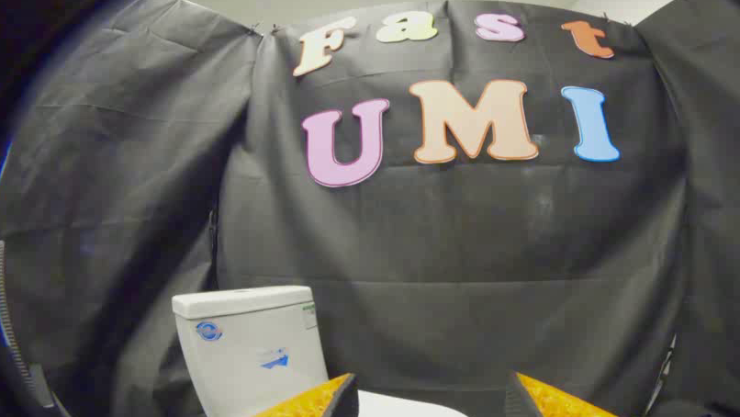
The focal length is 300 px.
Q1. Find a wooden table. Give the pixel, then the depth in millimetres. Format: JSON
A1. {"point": null, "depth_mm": null}

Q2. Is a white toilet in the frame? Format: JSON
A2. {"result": true}

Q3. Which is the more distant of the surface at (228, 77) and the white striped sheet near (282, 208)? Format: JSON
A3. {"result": null}

